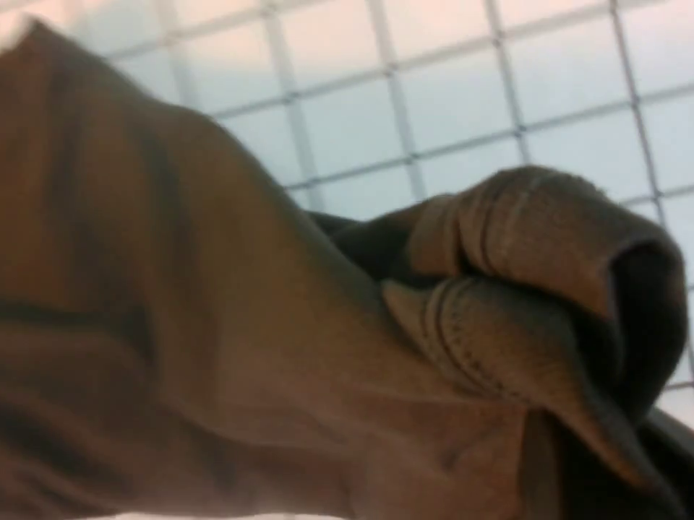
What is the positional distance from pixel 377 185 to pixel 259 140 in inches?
2.29

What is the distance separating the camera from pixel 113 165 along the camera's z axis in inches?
11.26

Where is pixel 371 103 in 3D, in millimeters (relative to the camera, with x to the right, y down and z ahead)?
(11, -69, 289)

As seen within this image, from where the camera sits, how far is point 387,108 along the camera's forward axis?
0.945ft

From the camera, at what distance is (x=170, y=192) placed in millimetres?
277

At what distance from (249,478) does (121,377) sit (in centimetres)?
7.1

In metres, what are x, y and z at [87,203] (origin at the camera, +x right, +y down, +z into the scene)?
(-0.115, -0.025, 0.290)

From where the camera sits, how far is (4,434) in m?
0.29

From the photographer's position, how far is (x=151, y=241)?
0.916 feet

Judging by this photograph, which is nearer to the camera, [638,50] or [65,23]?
[638,50]

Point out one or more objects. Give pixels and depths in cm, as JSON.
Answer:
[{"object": "tablecloth", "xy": [518, 87], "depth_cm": 27.7}]

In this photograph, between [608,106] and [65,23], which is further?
[65,23]

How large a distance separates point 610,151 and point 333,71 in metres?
0.12

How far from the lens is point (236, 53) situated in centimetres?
29.9

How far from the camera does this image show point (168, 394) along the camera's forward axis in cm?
28.0

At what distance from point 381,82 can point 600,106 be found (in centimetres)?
9.1

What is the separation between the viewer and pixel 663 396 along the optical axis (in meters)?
0.27
